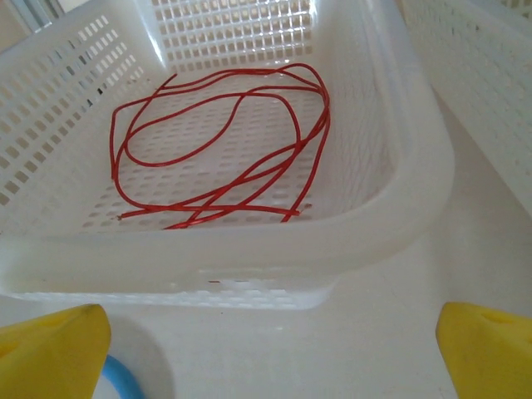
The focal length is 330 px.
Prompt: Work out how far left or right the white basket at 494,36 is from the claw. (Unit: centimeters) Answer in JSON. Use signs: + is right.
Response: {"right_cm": 11.2}

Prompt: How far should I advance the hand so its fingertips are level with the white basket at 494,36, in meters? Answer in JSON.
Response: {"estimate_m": 0.113}

